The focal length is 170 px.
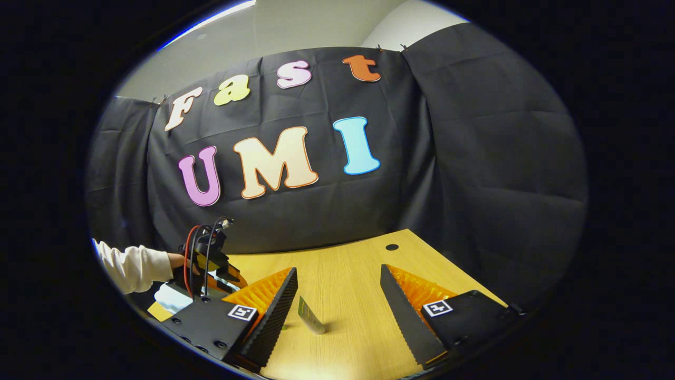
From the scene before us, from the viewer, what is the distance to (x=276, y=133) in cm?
74.6

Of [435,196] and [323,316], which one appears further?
[435,196]

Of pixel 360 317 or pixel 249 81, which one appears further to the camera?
pixel 249 81

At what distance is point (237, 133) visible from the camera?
0.716m

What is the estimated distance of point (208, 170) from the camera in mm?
672

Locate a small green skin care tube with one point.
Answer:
(310, 317)

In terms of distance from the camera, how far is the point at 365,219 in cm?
82.0

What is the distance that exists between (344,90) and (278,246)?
100.1 centimetres

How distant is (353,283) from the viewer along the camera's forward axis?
517 millimetres

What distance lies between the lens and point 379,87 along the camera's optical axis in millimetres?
782

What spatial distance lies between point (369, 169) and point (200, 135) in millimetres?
983

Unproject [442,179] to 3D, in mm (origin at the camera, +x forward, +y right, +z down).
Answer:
(817, 583, -105)

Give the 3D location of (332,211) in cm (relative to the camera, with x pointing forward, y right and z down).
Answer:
(79.2, -2.4, 7.9)

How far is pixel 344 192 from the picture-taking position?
0.788 m

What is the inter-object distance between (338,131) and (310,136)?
137mm

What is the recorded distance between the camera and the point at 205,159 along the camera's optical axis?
659 millimetres

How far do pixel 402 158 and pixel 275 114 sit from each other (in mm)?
699

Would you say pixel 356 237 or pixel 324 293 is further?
pixel 356 237

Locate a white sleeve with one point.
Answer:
[134,266]
